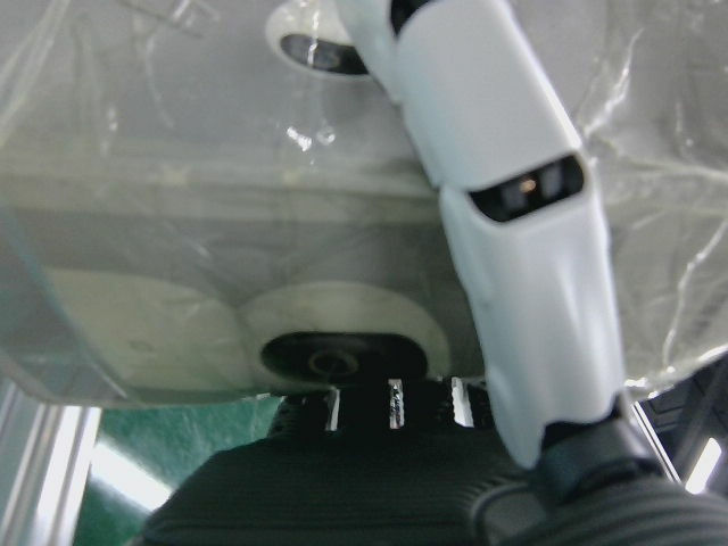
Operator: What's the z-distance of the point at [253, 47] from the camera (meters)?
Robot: Somewhere near 0.108 meters.
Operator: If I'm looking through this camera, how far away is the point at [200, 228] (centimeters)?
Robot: Its depth is about 9.1 centimeters.
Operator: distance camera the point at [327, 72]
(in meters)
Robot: The depth is 0.106 meters.
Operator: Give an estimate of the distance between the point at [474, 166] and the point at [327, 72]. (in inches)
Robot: Just about 1.9 inches.
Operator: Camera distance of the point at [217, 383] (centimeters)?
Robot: About 12.5 centimeters.
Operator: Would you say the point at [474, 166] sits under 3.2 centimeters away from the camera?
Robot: Nope.
